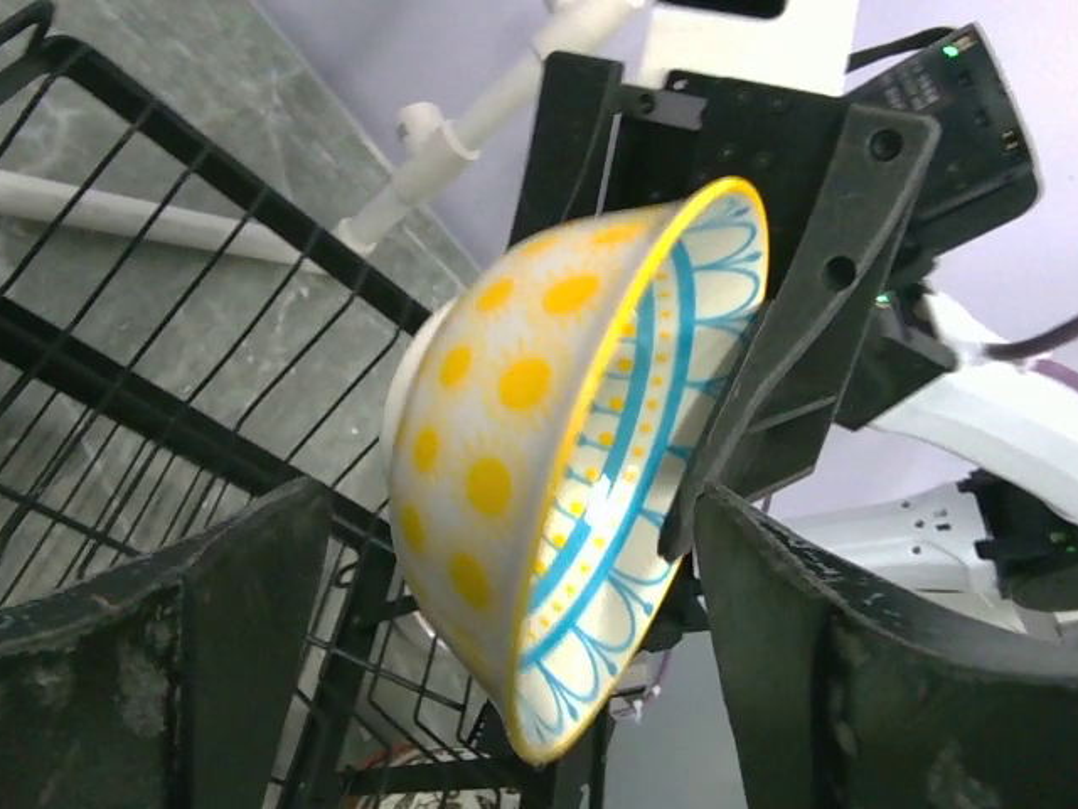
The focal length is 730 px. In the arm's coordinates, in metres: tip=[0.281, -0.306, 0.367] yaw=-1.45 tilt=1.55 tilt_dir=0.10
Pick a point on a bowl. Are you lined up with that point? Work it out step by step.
Bowl: pixel (551, 455)
Going straight down, the gripper lands at: (49, 756)
Offset right in the image ≈ -0.026 m (measured in the arm's xy plane; from this camera angle, the point appears right of the landing spot)
Offset up in the image ≈ -0.021 m (measured in the arm's xy plane; from this camera angle, the point appears above the landing spot)
Image right, in the arm's axes = (cos(yaw), sin(yaw)) = (cos(-1.45), sin(-1.45)) = (0.121, -0.993)
Image up, in the arm's axes = (-sin(yaw), cos(yaw)) = (0.993, 0.121)
Move = offset right × image right + offset up × image up = -0.026 × (0.121, -0.993) + (-0.021) × (0.993, 0.121) = (-0.024, 0.023) m
Target = tip + move = (0.281, -0.306) + (-0.024, 0.023) = (0.257, -0.283) m
Distance to move = √((-0.024)² + 0.023²) = 0.033 m
Lined up (within 0.02 m)? 0.033 ≥ 0.02, so no
